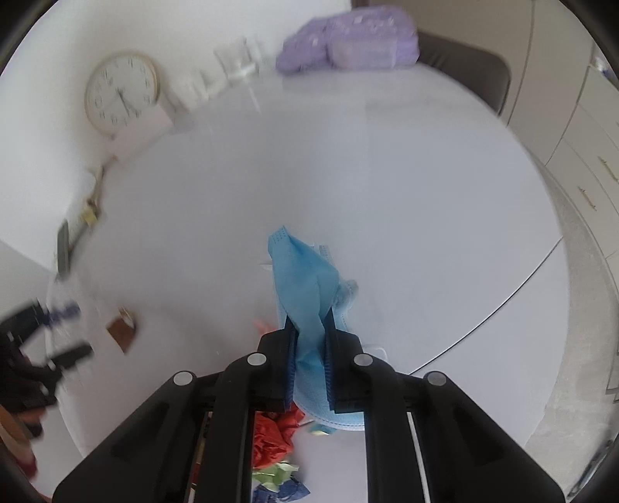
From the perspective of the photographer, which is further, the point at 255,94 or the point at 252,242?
the point at 255,94

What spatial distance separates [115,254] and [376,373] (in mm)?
469

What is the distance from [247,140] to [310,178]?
0.528ft

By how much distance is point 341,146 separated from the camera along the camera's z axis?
12.13 inches

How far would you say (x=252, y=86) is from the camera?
46.6 cm

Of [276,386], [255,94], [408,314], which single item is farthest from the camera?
[255,94]

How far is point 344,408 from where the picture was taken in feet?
0.21

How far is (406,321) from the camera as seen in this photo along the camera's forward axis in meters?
0.20

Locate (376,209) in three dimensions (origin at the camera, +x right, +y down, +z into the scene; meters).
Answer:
(0.075, -0.049, 0.255)

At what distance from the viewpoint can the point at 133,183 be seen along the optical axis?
1.377 feet

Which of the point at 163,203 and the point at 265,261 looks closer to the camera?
the point at 265,261

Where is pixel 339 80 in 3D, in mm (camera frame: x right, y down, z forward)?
(64, -361, 396)

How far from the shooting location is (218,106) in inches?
18.08

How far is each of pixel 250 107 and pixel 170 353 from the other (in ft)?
1.52

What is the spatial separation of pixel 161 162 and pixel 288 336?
0.50 m

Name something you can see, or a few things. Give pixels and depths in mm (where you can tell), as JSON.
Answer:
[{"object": "brown wrapper", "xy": [122, 331], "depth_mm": 243}, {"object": "blue face mask", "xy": [306, 286]}, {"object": "dark chair", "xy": [464, 74]}]

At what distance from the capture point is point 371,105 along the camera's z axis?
1.110 ft

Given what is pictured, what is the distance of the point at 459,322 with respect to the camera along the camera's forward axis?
7.38 inches
